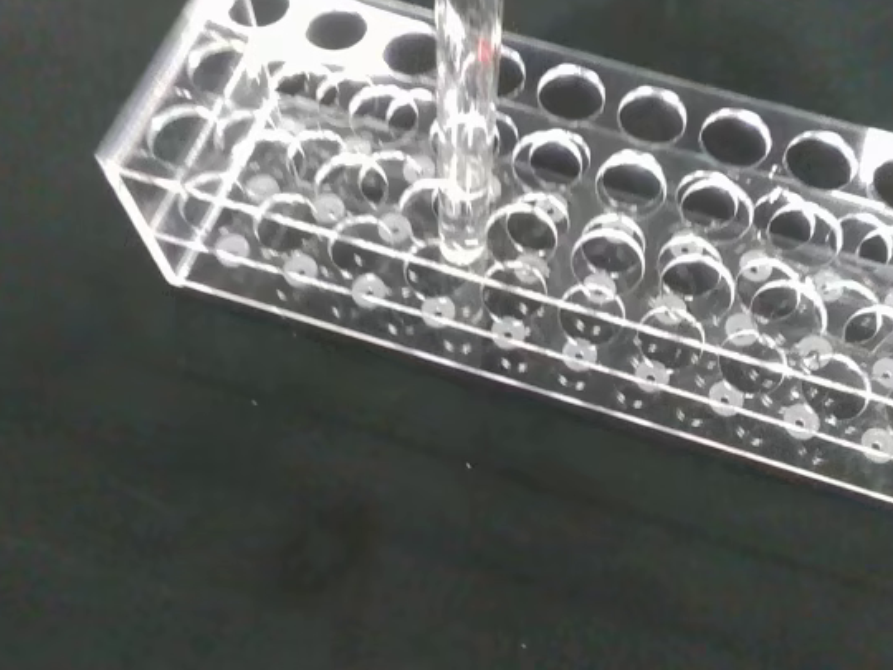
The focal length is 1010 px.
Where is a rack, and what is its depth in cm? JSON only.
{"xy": [559, 290], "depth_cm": 27.9}
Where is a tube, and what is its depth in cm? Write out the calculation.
Location: (467, 73)
Opposite edges: (437, 68), (498, 68)
Size in pixels = 498 - 437 = 61 px
Actual size ~ 1.5 cm
Distance = focal length * actual size / size in pixels = 1010 * 1.5 / 61 = 24.8 cm
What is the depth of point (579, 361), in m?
0.321
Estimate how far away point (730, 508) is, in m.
0.307
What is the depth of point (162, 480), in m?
0.304
